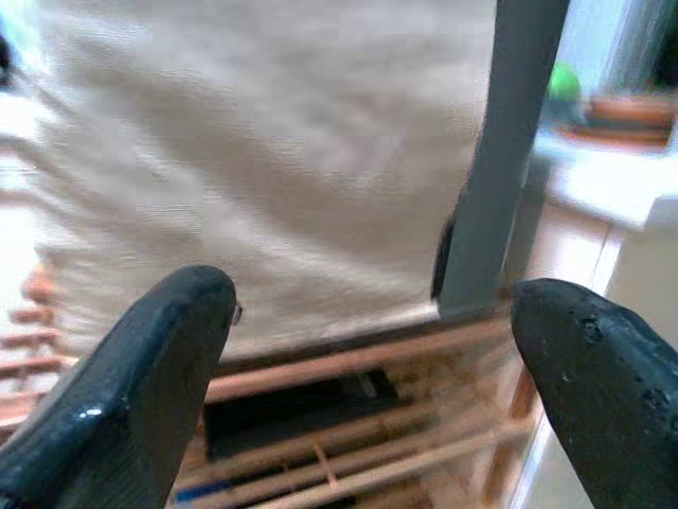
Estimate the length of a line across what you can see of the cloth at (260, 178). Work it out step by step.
Real size ≈ 32.3 cm
Opposite edges: (32, 178), (465, 178)
Size in the image = 465 - 32 = 433 px
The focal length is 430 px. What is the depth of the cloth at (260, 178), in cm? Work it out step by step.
Depth = focal length · real size / size in the image = 430 · 32.3 / 433 = 32.1 cm
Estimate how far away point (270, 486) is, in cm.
47.9
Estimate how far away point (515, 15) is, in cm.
34.8
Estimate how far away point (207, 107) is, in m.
0.281
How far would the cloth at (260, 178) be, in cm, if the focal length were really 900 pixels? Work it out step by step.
Depth = focal length · real size / size in the image = 900 · 32.3 / 433 = 67.1 cm
